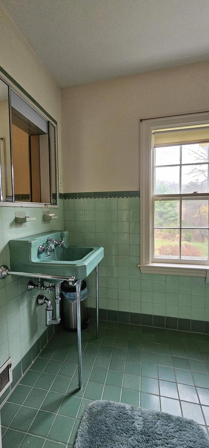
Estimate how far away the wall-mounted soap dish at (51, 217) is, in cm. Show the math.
Edges: (43, 217), (57, 216)
Real span: about 13.1 cm
Apparent span = sqrt((57 - 43)^2 + (217 - 216)^2) = 14 px
Focal length: about 190 px
Distance from the camera = focal length * real span / apparent span = 190 * 13.1 / 14 = 177.8 cm
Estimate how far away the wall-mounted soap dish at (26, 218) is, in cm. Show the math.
Edges: (15, 218), (35, 217)
Real span: about 14.8 cm
Apparent span = sqrt((35 - 15)^2 + (218 - 217)^2) = 20 px
Distance from the camera = focal length * real span / apparent span = 190 * 14.8 / 20 = 140.6 cm
